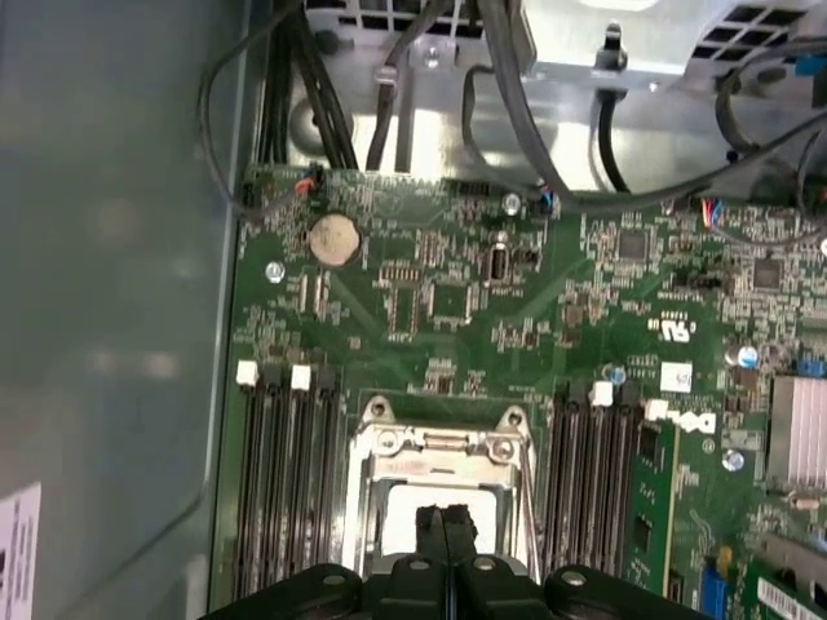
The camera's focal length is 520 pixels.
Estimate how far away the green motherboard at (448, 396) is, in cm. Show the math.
Real span ≈ 22.4 cm
Edges: (228, 386), (770, 411)
Span in pixels = √((770 − 228)² + (411 − 386)²) = 543 px
Distance from the camera = focal length × real span ÷ span in pixels = 520 × 22.4 ÷ 543 = 21.5 cm
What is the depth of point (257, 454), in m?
0.205
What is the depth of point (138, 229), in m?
0.137
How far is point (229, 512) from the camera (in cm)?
20.6
